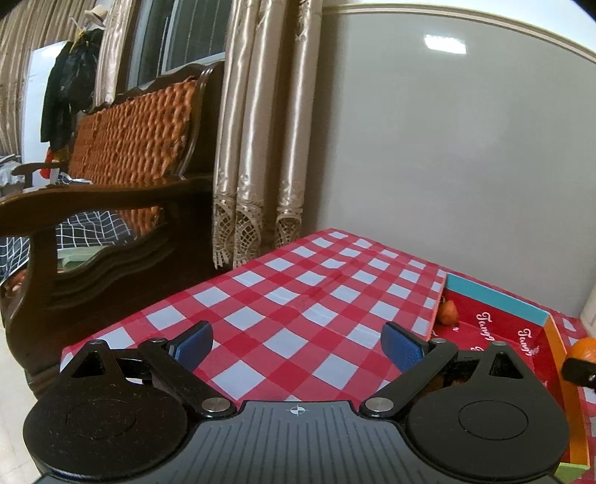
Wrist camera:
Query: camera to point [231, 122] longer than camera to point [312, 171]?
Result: No.
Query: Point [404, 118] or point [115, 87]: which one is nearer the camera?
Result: Looks like point [404, 118].
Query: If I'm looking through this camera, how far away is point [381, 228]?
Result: 583 millimeters, roughly.
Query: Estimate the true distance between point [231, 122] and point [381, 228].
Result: It's about 393 millimeters.
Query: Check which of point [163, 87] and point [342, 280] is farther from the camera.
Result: Point [163, 87] is further away.
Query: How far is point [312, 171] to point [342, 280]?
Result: Around 348 millimeters, point to point.
